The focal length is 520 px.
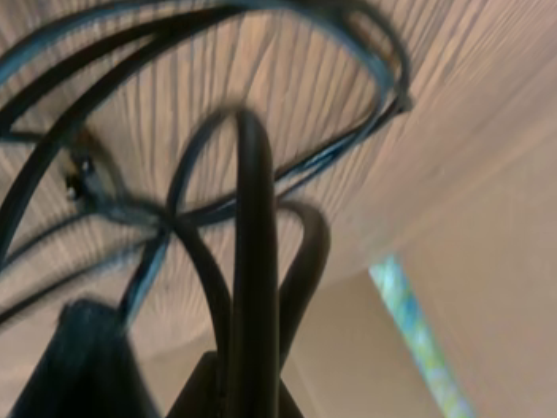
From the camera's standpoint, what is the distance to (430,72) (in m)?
0.28

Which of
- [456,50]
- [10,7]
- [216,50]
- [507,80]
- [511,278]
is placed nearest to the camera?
[10,7]

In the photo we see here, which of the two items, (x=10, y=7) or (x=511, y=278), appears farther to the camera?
(x=511, y=278)

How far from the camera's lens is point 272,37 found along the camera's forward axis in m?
0.18

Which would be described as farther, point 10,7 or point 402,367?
point 402,367

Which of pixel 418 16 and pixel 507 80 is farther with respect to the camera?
pixel 507 80

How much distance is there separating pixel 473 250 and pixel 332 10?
659 millimetres

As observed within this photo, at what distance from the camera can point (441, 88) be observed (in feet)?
1.00

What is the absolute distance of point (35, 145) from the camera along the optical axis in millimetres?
174

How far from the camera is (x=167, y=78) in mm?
182

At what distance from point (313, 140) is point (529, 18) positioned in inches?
4.93

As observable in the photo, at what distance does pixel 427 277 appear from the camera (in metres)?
0.93

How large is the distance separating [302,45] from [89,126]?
0.09 meters

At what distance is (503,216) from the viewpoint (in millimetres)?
685

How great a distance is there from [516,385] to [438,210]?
1.011ft

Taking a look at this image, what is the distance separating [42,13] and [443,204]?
2.051ft

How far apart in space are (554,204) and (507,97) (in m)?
0.28

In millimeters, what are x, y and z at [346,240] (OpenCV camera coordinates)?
(83, 39, 649)

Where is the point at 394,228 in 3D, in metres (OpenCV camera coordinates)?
(0.154, 0.025, 0.708)

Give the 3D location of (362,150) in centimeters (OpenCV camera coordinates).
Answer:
(5.5, -3.9, 34.7)

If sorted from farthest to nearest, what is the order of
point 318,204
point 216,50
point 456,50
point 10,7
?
1. point 318,204
2. point 456,50
3. point 216,50
4. point 10,7

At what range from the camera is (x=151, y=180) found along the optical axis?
9.94 inches

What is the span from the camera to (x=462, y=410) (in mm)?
984
